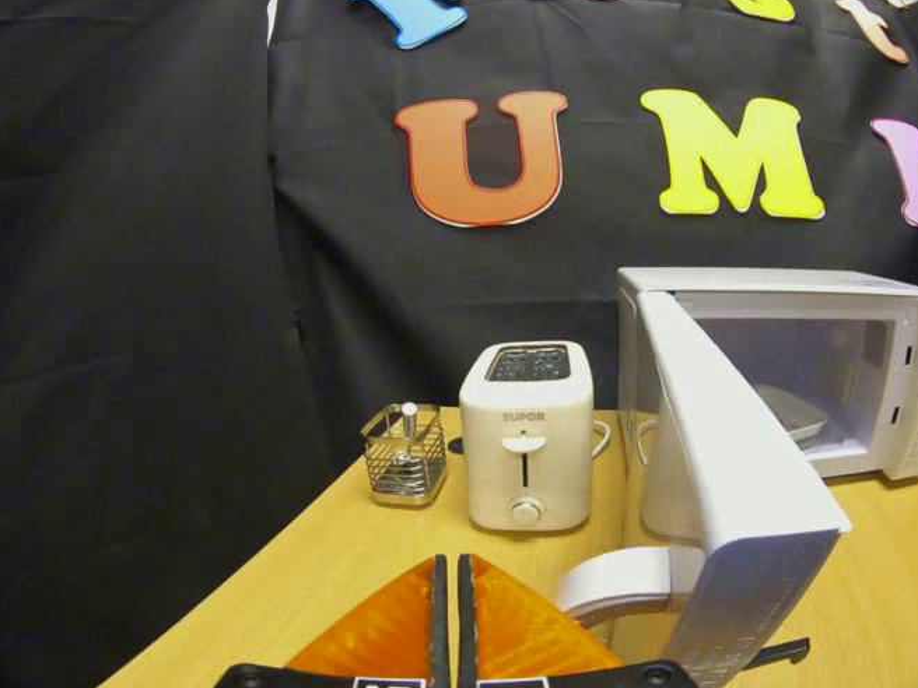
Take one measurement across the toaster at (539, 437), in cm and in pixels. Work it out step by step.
True size ≈ 11.7 cm
Opposite edges: (462, 441), (595, 435)
Size in pixels = √((595 - 462)² + (441 - 435)²) = 133 px
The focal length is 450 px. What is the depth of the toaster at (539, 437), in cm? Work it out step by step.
Distance = focal length × true size / size in pixels = 450 × 11.7 / 133 = 39.6 cm
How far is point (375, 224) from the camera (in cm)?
74.0
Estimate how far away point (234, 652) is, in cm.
24.6
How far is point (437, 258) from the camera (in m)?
0.741
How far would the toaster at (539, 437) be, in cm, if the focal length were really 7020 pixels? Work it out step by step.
Distance = focal length × true size / size in pixels = 7020 × 11.7 / 133 = 617.5 cm
